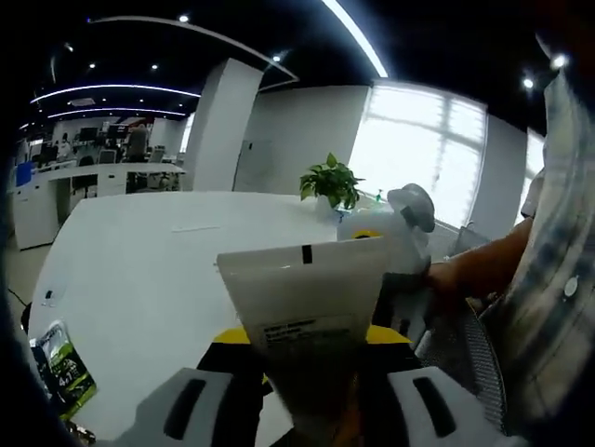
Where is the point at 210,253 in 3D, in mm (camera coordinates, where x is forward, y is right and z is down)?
(453, -243, 46)

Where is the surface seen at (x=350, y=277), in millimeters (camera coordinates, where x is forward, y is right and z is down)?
(67, 15, 15)

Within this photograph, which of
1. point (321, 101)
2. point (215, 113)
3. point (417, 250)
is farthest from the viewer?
point (321, 101)

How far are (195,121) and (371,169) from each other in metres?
2.669

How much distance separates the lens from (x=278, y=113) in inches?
120.77

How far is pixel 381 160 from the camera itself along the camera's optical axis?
2.323 meters

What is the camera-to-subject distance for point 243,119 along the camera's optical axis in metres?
2.491

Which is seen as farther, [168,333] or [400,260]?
[168,333]

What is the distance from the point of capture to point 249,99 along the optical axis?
2.377m

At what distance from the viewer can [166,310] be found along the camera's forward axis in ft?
0.794

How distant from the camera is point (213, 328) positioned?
250 millimetres

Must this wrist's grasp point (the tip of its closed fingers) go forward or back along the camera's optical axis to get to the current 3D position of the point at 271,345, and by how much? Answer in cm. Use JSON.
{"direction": "back", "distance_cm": 5.1}

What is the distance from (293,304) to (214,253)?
1.488 ft

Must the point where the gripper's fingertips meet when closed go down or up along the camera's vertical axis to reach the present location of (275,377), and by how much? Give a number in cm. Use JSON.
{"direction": "down", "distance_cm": 2.3}

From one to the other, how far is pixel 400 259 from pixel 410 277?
0.72 inches

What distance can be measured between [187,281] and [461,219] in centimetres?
263.4

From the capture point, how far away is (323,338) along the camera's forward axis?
74mm

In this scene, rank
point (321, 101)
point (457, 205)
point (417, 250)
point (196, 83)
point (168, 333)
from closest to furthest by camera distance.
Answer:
point (417, 250)
point (168, 333)
point (457, 205)
point (321, 101)
point (196, 83)

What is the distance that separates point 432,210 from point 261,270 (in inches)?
5.45

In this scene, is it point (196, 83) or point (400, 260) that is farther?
point (196, 83)

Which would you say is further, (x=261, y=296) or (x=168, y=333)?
(x=168, y=333)

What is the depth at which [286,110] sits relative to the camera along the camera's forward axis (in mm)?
2976

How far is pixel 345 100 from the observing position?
7.946 ft

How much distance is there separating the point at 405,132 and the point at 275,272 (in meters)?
2.766

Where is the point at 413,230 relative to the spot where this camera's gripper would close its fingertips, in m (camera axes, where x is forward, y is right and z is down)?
(0.005, 0.081, -0.054)

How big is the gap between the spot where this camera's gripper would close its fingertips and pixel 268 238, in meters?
0.529

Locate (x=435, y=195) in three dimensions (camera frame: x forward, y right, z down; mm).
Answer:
(2004, 1583, -495)
